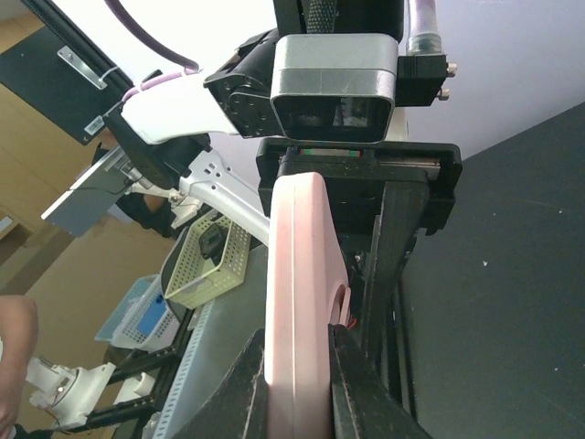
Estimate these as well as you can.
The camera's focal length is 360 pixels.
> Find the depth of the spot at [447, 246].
0.544 meters.
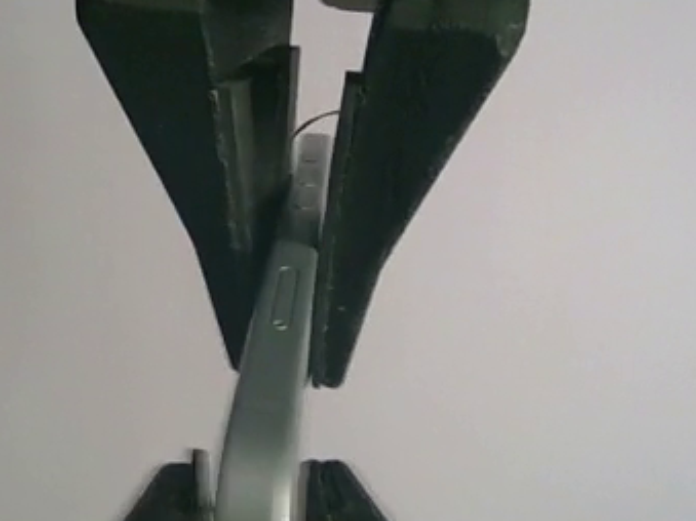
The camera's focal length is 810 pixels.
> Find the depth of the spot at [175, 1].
0.100 meters.
